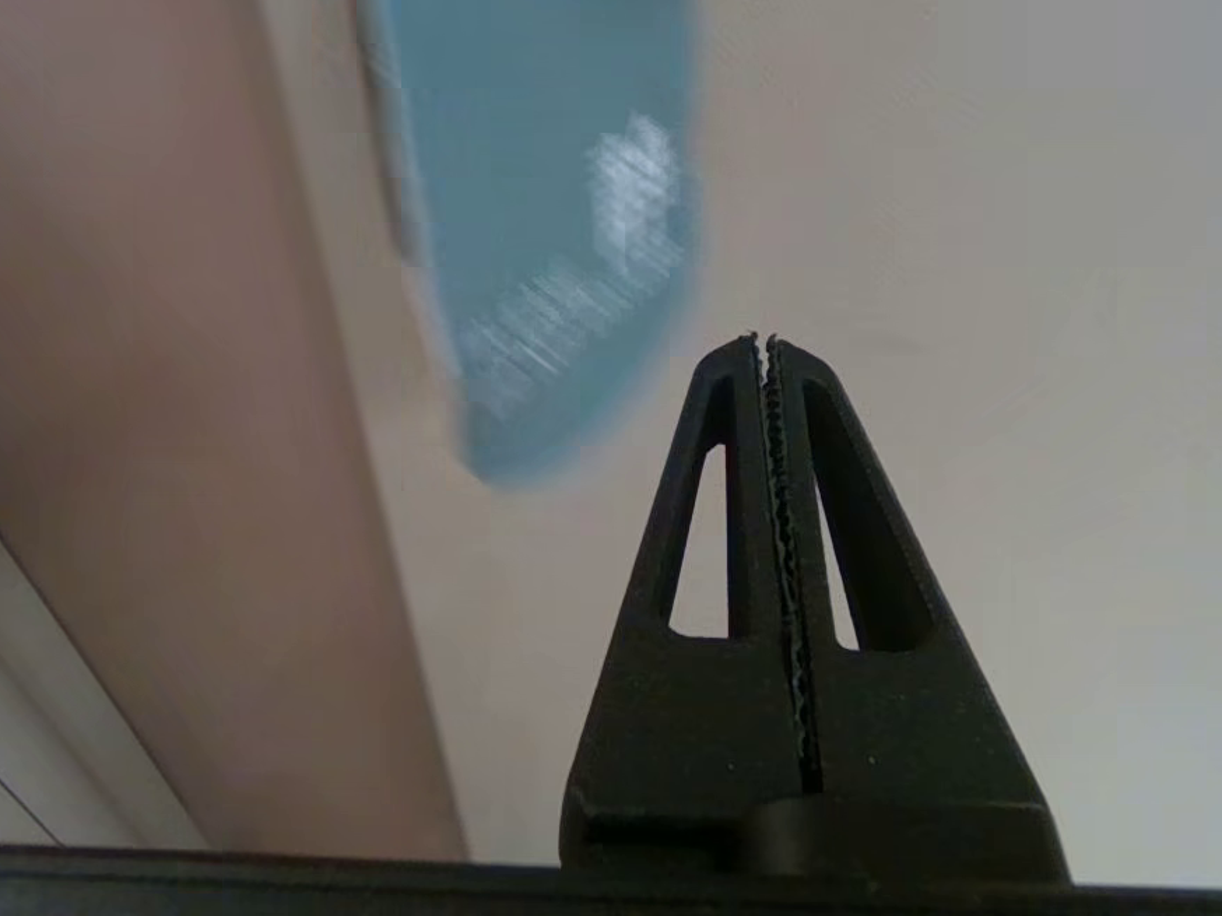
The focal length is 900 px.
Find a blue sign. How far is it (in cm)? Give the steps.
Pixel: (544, 189)
Edges: (393, 196), (692, 193)
Span in the image = √((692 - 393)² + (196 - 193)²) = 299 px
True span ≈ 8.1 cm
Distance from the camera = focal length × true span / span in the image = 900 × 8.1 / 299 = 24.4 cm
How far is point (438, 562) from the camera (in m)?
0.351
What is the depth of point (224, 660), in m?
0.593
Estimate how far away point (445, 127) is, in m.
0.225
